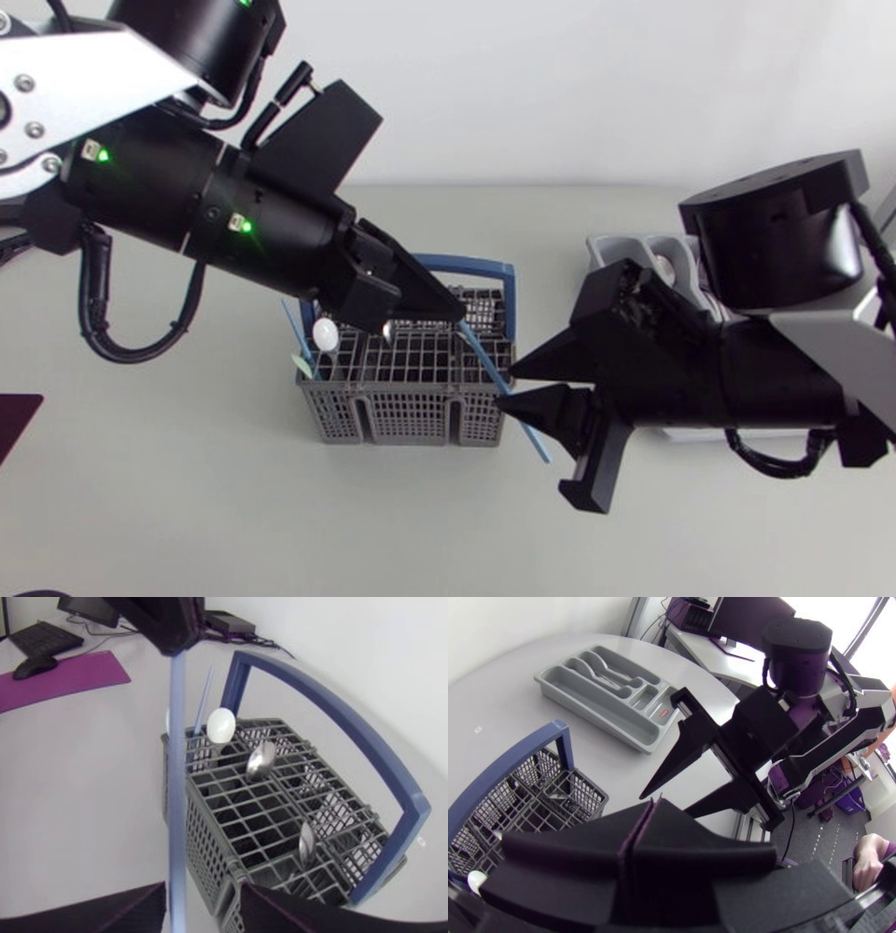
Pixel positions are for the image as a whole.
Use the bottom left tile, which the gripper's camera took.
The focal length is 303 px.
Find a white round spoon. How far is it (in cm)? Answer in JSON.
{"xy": [219, 723], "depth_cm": 27.5}
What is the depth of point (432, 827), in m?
0.43
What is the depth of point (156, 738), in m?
0.48
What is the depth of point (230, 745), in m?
0.29
